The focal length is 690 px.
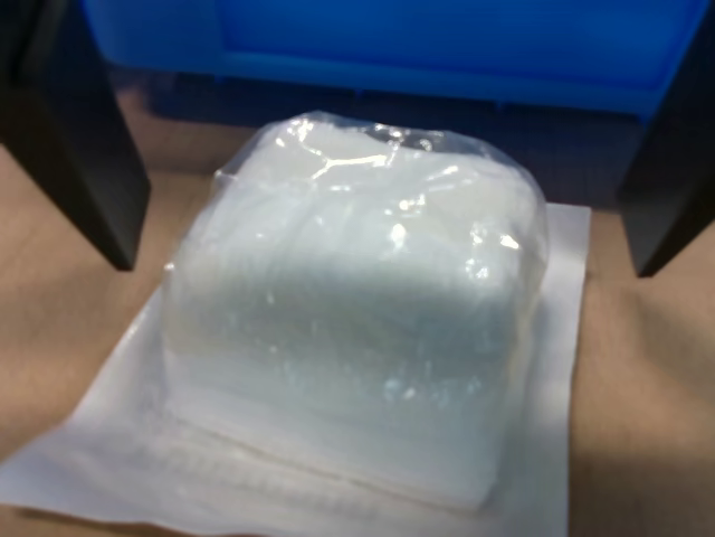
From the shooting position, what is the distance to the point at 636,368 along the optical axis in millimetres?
117

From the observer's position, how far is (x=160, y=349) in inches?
4.31

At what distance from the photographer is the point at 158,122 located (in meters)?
0.164

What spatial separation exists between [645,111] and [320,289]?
94mm

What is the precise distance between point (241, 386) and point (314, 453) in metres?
0.013

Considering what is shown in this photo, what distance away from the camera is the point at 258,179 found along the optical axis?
0.102 metres

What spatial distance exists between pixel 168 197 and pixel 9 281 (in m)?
0.034

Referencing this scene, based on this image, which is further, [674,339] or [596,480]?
[674,339]

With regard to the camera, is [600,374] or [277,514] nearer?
[277,514]

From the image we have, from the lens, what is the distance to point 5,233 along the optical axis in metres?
0.133

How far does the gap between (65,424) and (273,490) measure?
3.4cm

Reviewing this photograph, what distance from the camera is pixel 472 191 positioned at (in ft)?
0.331

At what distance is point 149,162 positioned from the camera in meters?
0.152

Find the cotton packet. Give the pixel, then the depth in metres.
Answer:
[359, 324], 0.087 metres

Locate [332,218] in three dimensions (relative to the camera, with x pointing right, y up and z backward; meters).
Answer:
(-0.004, 0.007, -0.096)

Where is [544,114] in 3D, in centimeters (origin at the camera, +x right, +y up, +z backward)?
(4.7, 3.9, -17.6)

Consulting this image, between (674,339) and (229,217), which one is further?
(674,339)

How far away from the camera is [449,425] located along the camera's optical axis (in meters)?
0.086
